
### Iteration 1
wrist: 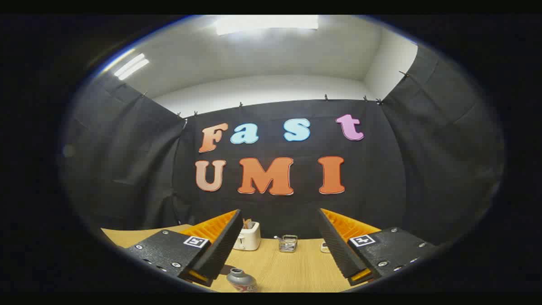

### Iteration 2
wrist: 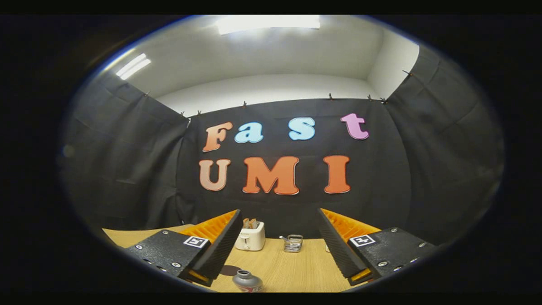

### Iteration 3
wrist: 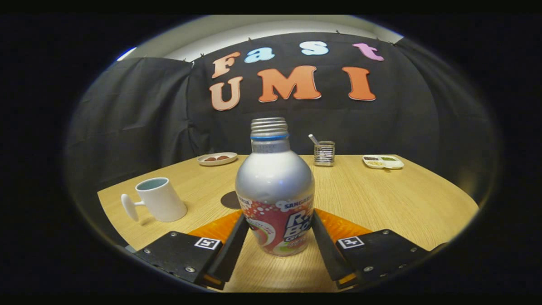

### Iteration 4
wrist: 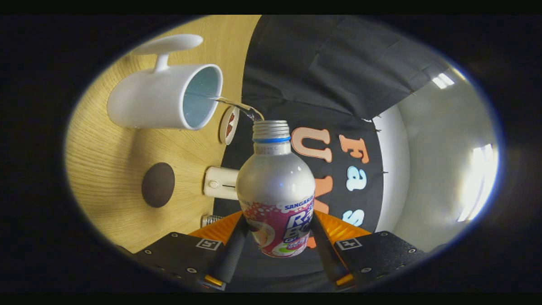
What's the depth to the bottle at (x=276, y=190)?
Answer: Around 9.3 centimeters.
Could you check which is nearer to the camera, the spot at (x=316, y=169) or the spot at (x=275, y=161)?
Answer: The spot at (x=275, y=161) is nearer the lens.
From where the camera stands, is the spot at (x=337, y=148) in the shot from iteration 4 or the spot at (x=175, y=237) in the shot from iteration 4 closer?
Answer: The spot at (x=175, y=237) in the shot from iteration 4, by the look of it.
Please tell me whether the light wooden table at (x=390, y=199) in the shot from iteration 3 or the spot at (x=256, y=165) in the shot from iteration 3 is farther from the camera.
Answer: The light wooden table at (x=390, y=199) in the shot from iteration 3 lies farther out.
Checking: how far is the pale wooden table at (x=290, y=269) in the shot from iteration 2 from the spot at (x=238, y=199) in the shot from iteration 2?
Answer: Best guess: 71.4 centimeters.
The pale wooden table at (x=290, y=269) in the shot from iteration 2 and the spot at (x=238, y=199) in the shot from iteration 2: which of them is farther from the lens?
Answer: the spot at (x=238, y=199) in the shot from iteration 2
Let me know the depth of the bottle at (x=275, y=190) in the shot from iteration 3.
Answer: Roughly 9.6 centimeters.
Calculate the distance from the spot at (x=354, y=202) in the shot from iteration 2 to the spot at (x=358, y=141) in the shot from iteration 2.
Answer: Estimated: 52.5 centimeters.
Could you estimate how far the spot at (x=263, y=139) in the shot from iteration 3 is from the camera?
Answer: It's roughly 10.5 centimeters from the lens.
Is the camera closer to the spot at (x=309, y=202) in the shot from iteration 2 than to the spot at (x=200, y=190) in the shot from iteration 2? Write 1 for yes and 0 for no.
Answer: 1
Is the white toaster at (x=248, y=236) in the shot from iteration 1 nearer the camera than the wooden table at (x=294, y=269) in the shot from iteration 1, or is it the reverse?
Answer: The nearer one is the wooden table.
